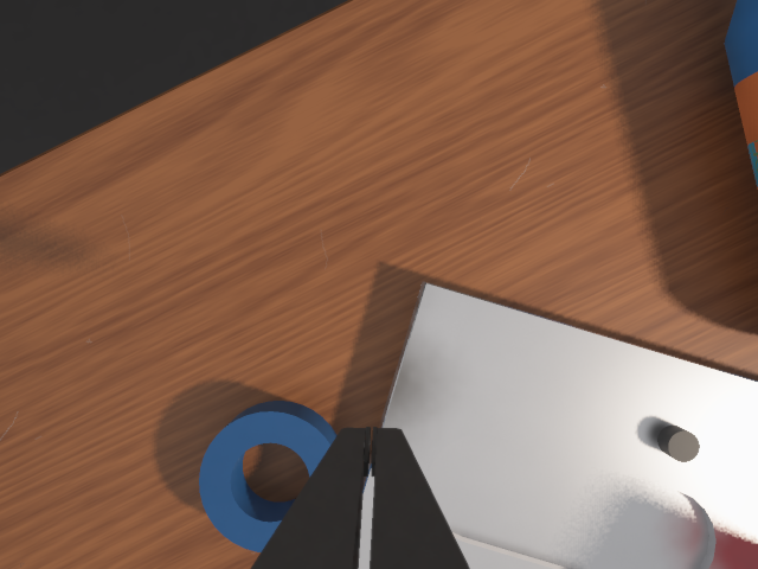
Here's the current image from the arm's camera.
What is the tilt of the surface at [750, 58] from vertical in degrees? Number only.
1
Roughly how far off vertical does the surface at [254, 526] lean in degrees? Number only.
89
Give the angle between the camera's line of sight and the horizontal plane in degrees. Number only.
89
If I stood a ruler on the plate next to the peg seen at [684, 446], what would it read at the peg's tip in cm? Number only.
0.8
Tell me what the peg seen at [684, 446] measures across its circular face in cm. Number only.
1.2
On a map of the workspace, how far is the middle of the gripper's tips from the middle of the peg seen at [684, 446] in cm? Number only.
12.3
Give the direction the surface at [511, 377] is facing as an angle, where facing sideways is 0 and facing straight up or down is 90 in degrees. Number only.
90
